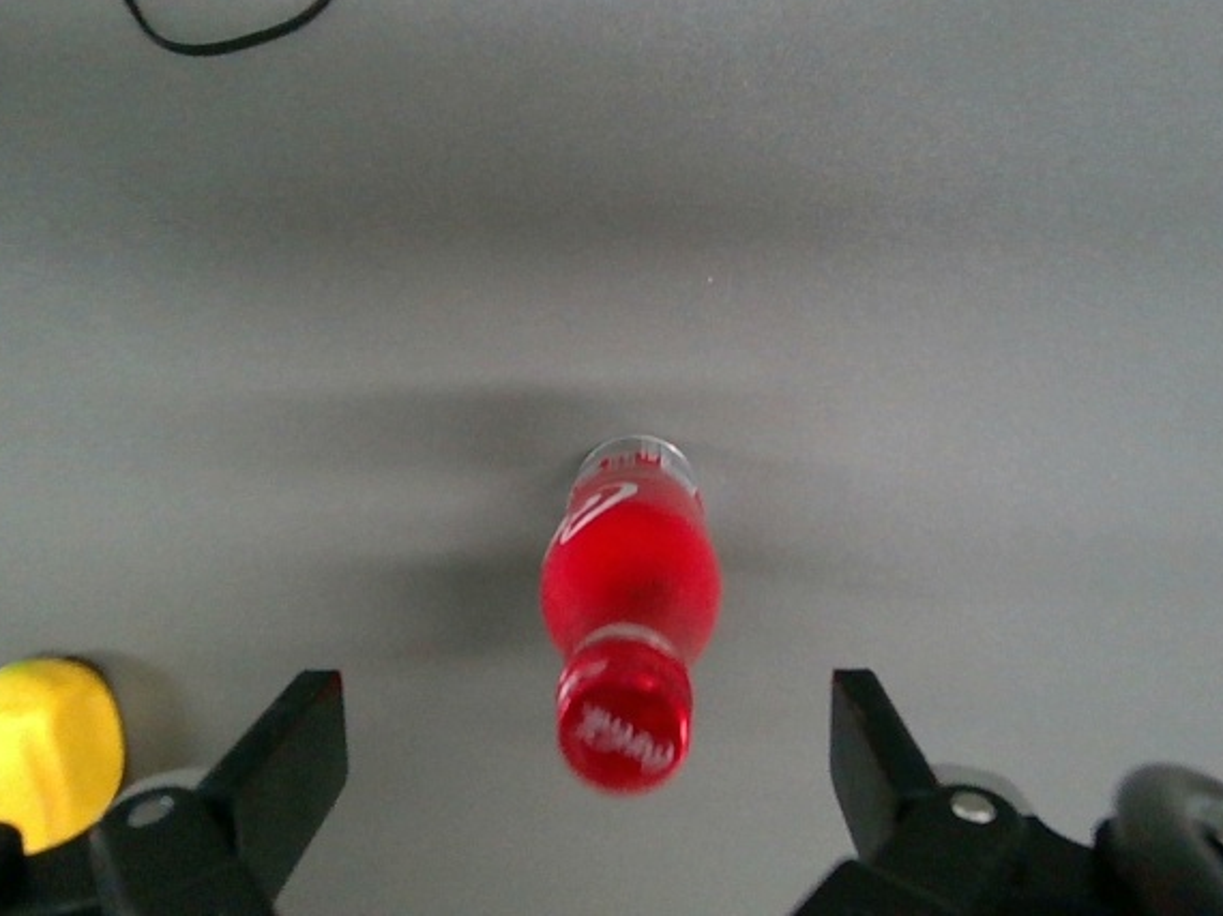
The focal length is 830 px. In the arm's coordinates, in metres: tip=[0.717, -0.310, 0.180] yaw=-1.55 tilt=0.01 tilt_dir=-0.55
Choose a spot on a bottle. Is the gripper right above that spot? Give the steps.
Bottle: pixel (631, 571)
Where the gripper would land: (579, 677)
Gap right in the picture ~ 0.010 m
Gap up in the picture ~ 0.006 m
Picture right, in the arm's axes = (cos(yaw), sin(yaw)) = (cos(-1.55), sin(-1.55)) = (0.021, -1.000)
Picture up, in the arm's axes = (-sin(yaw), cos(yaw)) = (1.000, 0.021)
Move = gap right * picture right + gap up * picture up = 0.010 * (0.021, -1.000) + 0.006 * (1.000, 0.021) = (0.006, -0.010) m
New position = tip + move = (0.717, -0.310) + (0.006, -0.010) = (0.723, -0.320) m
Length of the move = sqrt(0.006**2 + (-0.010)**2) = 0.012 m
Lined up (within 0.02 m)? 0.012 < 0.02, so yes
